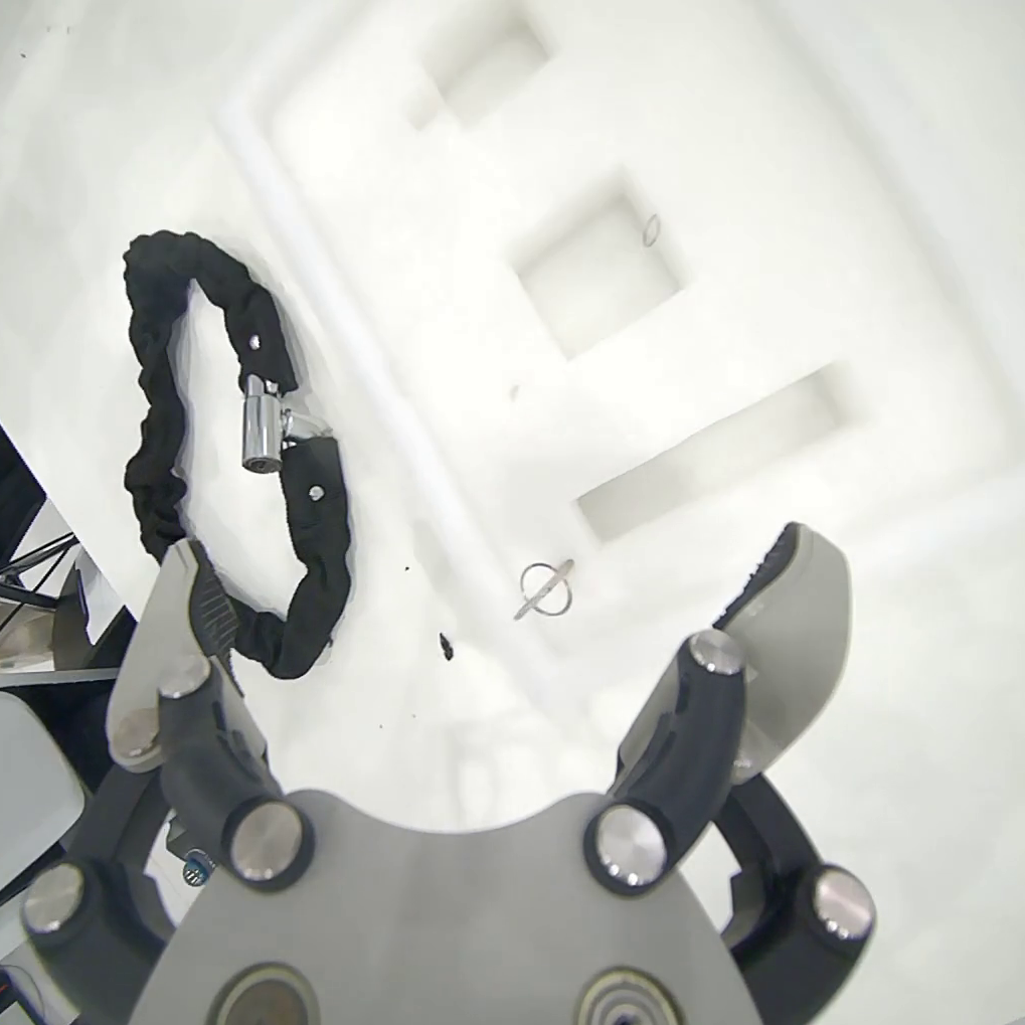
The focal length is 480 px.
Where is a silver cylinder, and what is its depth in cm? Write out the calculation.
Position in the image: (265, 430)
Edges: (261, 474), (264, 381)
Span in pixels = sqrt((264 - 261)**2 + (474 - 381)**2) = 93 px
Actual span ~ 4.8 cm
Distance = focal length * actual span / span in pixels = 480 * 4.8 / 93 = 24.8 cm
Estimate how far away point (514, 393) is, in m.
0.192
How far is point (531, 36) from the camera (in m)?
0.167
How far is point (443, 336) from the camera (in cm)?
19.8
